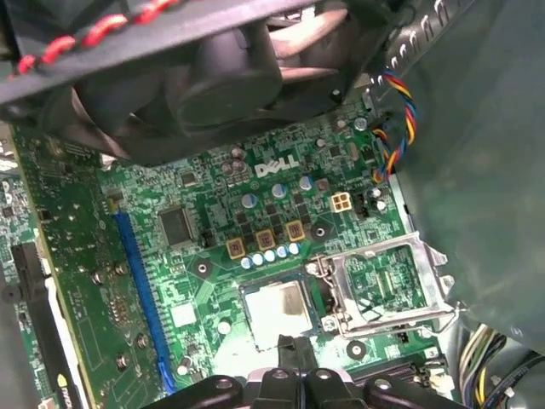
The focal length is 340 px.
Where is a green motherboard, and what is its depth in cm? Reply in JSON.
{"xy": [227, 221], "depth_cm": 20.7}
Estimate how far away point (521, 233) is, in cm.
11.8
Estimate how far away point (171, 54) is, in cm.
8.5
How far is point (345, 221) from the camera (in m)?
0.21
